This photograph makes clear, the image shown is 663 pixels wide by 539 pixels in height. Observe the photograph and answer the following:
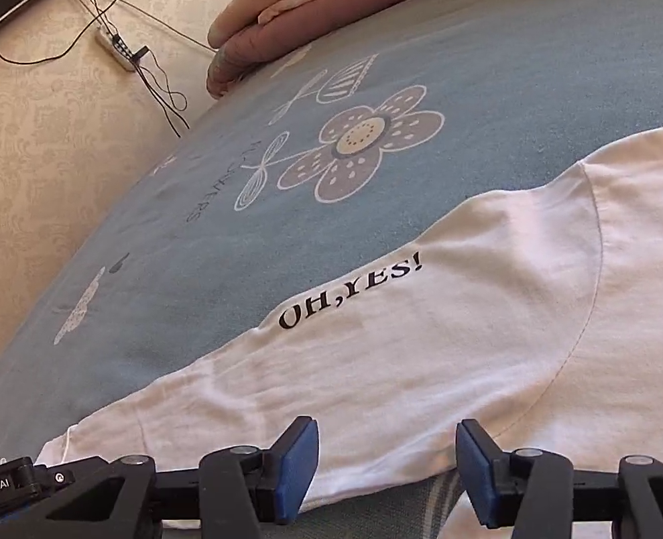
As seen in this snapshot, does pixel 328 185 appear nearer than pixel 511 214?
No

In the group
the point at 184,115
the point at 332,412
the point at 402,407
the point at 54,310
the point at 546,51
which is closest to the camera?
the point at 402,407

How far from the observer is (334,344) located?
0.853 feet

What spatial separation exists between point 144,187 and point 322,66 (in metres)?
0.415

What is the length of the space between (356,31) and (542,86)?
1.807 feet

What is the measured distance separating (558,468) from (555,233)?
0.158m

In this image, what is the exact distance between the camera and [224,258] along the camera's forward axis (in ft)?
1.404

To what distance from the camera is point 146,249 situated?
0.611 meters

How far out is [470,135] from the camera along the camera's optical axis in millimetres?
342

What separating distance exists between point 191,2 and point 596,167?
1.898 m

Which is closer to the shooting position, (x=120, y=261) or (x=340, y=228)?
(x=340, y=228)

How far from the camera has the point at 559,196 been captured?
0.233 m

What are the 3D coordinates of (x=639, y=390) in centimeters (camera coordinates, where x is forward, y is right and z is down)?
(14.6, 10.7, 4.1)

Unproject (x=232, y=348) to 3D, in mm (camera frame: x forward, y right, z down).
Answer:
(323, -66, 51)

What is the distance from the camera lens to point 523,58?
1.249ft

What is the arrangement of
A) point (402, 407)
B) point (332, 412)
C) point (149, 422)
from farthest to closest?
point (149, 422), point (332, 412), point (402, 407)

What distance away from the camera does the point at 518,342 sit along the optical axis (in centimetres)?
18.9

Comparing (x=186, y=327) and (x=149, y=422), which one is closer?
(x=149, y=422)

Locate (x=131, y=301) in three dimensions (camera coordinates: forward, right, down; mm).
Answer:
(515, -220, 31)

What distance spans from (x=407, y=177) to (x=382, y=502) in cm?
23.1

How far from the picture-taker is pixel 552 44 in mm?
374

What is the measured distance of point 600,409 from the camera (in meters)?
0.150

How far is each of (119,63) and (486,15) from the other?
1415 millimetres
